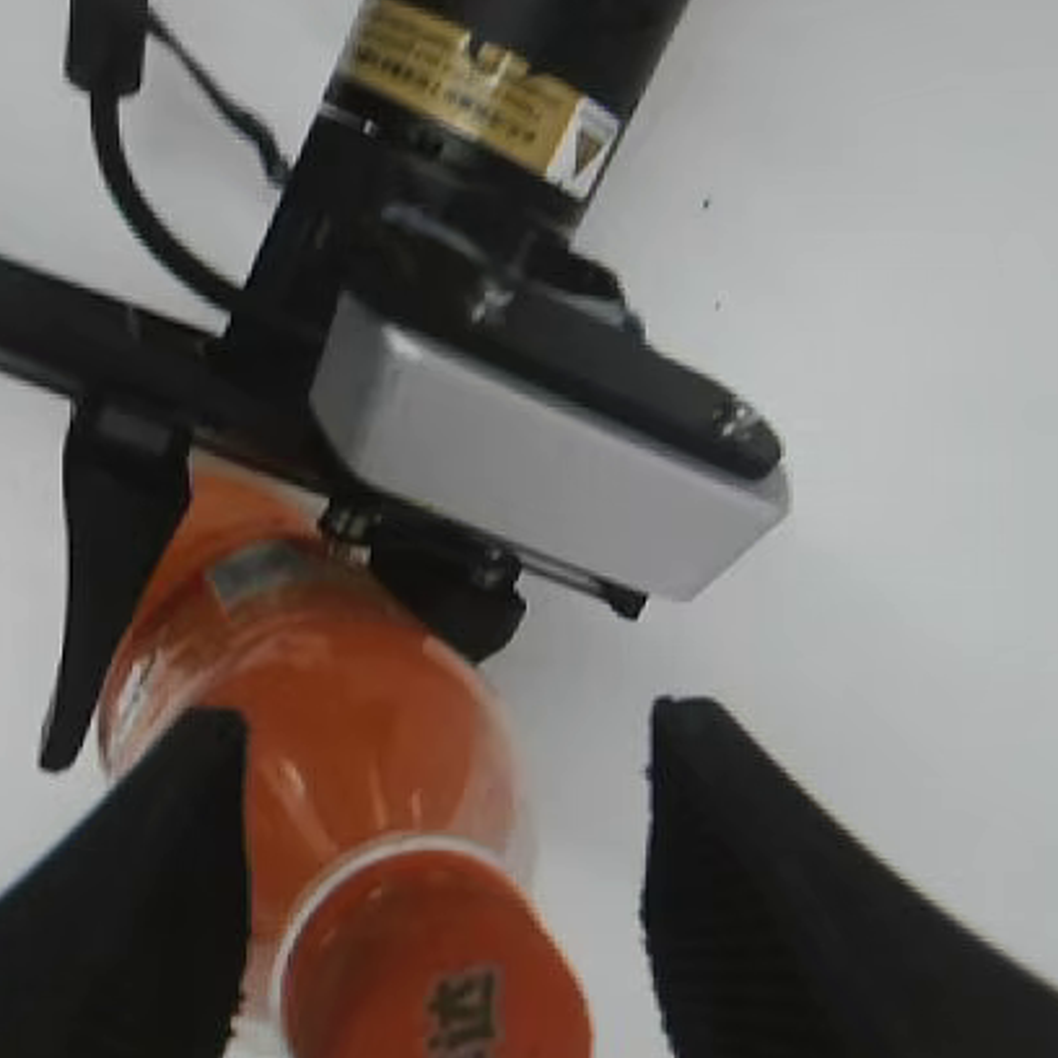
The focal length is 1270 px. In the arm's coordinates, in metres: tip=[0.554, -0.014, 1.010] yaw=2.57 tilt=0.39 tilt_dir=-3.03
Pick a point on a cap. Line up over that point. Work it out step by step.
Cap: pixel (436, 1020)
Where the gripper would land: (223, 538)
Error right in the picture: about -0.006 m (as if seen from straight overhead; perspective puts the point's pixel right of the landing spot)
Error up in the picture: about -0.015 m
Picture right, in the arm's axes = (cos(yaw), sin(yaw)) = (cos(2.57), sin(2.57)) = (-0.841, 0.541)
Picture up, in the arm's axes = (-sin(yaw), cos(yaw)) = (-0.541, -0.841)
Move = error right * picture right + error up * picture up = -0.006 * (-0.841, 0.541) + (-0.015) * (-0.541, -0.841) = (0.013, 0.009) m
Target = tip + move = (0.554, -0.014) + (0.013, 0.009) = (0.567, -0.005) m
Distance to move = sqrt(0.013^2 + 0.009^2) = 0.016 m
Lined up already (within 0.02 m)? 0.016 < 0.02, so yes
